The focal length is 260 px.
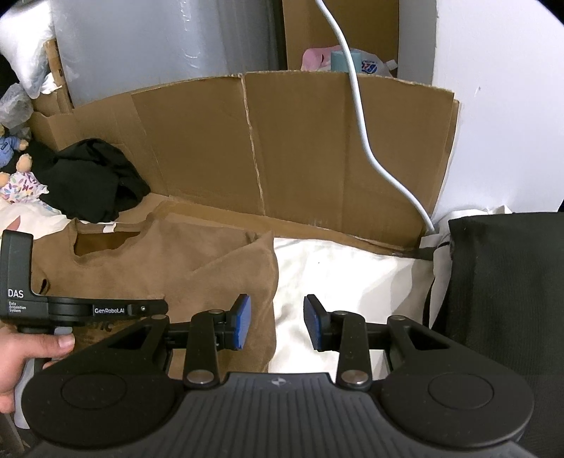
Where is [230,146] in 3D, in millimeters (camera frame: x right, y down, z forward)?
(-67, -126, 341)

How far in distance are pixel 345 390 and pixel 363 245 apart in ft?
1.04

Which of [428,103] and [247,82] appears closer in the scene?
[428,103]

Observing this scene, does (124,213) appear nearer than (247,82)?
No

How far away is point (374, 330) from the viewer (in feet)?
0.30

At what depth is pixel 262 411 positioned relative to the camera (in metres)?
0.05

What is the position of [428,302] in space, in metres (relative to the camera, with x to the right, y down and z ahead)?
(0.164, 0.071, 0.252)

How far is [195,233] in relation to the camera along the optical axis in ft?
1.17

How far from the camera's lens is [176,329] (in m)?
0.09

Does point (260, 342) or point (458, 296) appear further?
point (260, 342)

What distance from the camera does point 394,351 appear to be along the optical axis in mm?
74

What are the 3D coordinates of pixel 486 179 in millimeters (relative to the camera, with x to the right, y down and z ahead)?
(237, -68, 226)

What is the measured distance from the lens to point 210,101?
296 millimetres

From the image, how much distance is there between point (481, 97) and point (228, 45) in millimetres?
418

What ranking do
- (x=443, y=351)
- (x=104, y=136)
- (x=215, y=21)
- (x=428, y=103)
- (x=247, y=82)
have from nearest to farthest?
(x=443, y=351) → (x=428, y=103) → (x=247, y=82) → (x=215, y=21) → (x=104, y=136)

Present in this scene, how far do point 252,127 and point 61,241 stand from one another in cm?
40.5

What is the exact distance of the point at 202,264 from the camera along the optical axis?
0.32 metres

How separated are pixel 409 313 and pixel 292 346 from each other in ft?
0.43

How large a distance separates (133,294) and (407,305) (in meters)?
0.33

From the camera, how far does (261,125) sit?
299mm

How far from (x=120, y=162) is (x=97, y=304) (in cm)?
40.0

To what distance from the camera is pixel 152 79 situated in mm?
359

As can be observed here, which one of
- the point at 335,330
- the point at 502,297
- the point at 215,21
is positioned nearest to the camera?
the point at 335,330
